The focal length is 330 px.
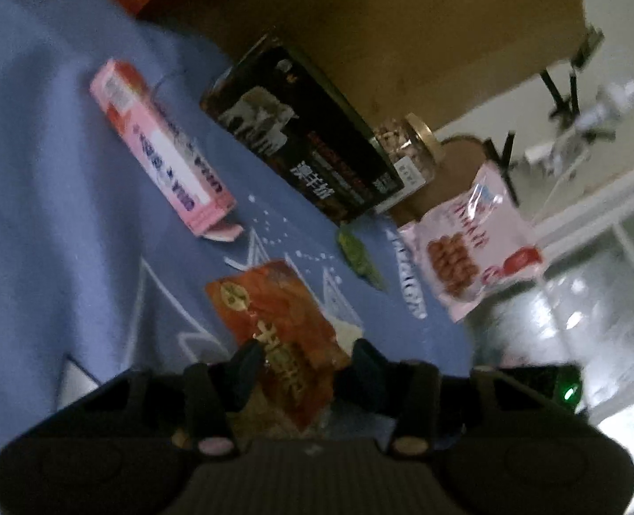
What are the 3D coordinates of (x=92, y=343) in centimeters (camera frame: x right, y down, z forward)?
(-7.7, 2.9, 9.1)

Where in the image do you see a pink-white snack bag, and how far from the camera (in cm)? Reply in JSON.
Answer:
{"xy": [473, 246], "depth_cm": 53.2}

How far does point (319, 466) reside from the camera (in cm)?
5.3

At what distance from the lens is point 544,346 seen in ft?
2.00

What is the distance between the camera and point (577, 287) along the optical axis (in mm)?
611

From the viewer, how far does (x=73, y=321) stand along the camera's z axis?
88mm

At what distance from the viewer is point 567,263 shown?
652mm

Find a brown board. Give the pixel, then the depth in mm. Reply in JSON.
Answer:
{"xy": [393, 34], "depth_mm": 359}

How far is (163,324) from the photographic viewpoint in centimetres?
12.1

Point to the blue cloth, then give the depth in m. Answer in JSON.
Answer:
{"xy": [40, 180], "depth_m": 0.094}

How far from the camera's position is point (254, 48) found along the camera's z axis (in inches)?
8.44

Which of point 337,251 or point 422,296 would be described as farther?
point 422,296

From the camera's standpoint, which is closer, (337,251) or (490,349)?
(337,251)

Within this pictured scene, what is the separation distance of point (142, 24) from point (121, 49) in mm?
76

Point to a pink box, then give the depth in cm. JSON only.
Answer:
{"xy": [159, 149], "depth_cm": 14.6}

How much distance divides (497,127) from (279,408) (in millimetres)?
570

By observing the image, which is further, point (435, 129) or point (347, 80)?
point (435, 129)

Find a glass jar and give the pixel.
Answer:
(411, 149)

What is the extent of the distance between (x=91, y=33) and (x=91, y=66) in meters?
0.05

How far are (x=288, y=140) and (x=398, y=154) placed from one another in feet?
0.68

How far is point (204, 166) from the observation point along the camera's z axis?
0.531ft

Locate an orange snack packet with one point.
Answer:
(280,334)

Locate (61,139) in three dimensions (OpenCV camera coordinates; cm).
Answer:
(-11.4, -5.4, 10.7)
